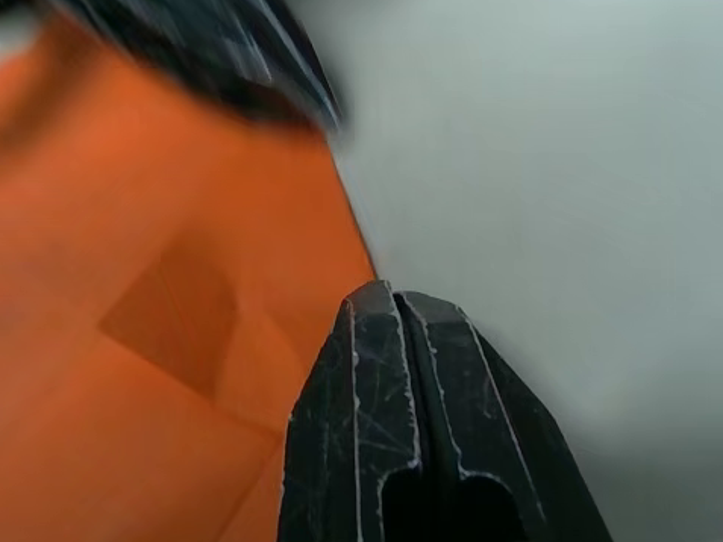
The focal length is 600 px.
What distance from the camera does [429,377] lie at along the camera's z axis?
2.73 inches

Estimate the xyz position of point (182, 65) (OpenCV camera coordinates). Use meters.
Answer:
(-0.035, -0.040, 0.114)

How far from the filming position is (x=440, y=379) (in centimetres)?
6.9

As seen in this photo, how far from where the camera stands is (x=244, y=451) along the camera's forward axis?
0.094m

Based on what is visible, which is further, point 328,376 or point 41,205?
point 41,205

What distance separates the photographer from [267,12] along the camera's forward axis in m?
0.110

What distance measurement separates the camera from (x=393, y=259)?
11.6cm

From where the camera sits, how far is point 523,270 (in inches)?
4.12

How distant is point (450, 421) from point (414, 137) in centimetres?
7.2

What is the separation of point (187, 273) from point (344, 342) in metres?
0.049

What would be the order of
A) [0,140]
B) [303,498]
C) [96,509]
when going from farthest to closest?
[0,140] → [96,509] → [303,498]

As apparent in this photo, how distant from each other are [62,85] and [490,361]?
0.118 m

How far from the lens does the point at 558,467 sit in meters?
0.065

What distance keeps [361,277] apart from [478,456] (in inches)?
1.99

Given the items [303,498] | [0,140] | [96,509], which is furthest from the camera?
[0,140]

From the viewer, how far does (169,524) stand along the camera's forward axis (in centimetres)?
9.0

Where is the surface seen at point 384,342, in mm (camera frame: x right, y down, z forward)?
(3, 9, 73)

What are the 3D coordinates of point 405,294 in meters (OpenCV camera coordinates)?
(0.006, 0.003, 0.084)

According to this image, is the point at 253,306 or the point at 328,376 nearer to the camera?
the point at 328,376

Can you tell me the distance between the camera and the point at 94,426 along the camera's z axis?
0.098 m

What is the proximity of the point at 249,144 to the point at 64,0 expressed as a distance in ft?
0.146

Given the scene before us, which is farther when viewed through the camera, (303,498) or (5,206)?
(5,206)

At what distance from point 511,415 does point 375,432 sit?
0.016 m
